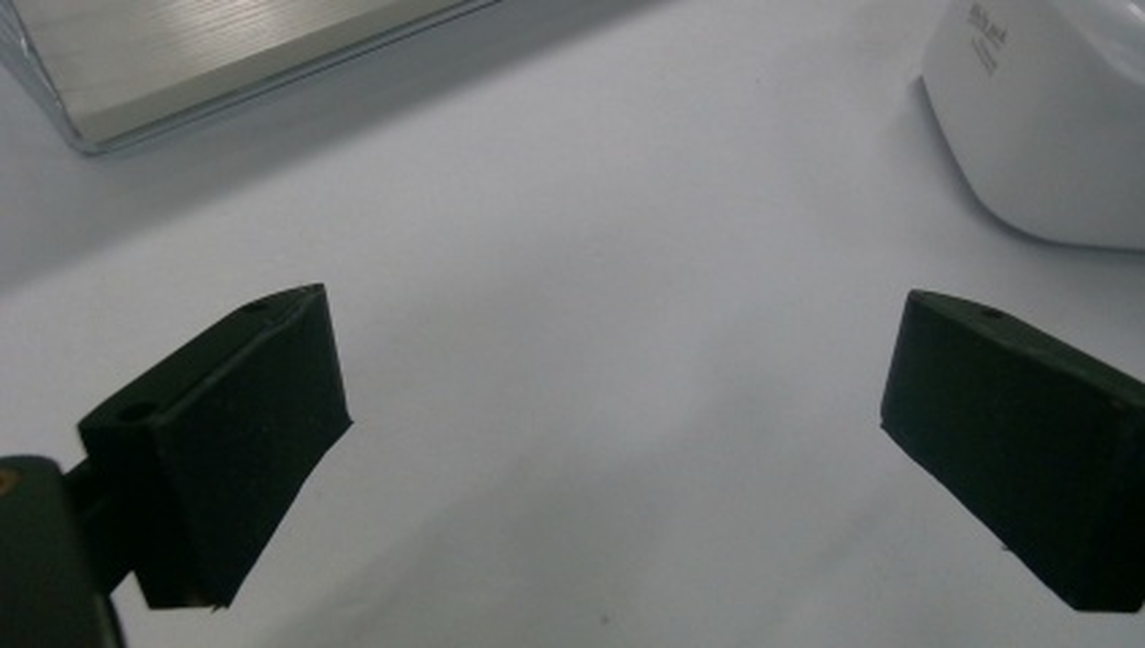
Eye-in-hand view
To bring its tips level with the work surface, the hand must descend 3.8 centimeters.
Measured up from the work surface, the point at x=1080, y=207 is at 1.7 centimeters.
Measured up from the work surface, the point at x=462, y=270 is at 0.0 centimeters.
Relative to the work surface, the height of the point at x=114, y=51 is 1.5 centimeters.
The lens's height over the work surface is 13.1 centimeters.
